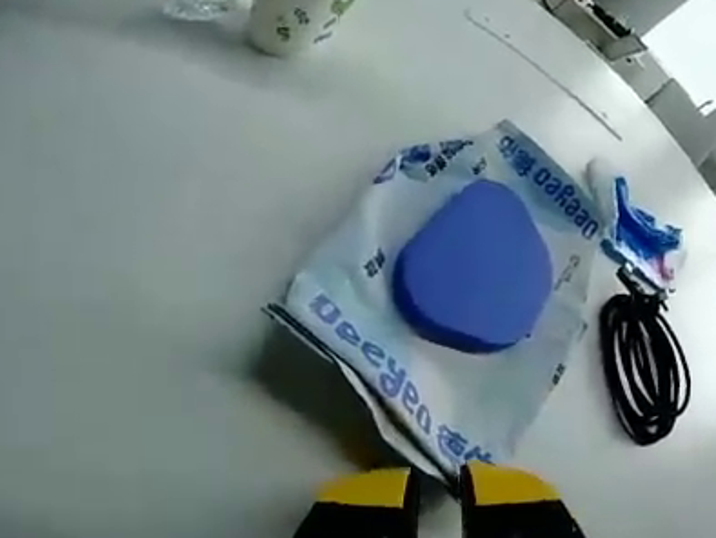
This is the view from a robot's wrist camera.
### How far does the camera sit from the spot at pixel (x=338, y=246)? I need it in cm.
14.6

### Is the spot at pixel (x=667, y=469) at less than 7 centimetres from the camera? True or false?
False.

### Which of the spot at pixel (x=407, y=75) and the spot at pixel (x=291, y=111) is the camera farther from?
spot at pixel (x=407, y=75)

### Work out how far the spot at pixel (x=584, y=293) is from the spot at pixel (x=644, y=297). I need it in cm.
8.4

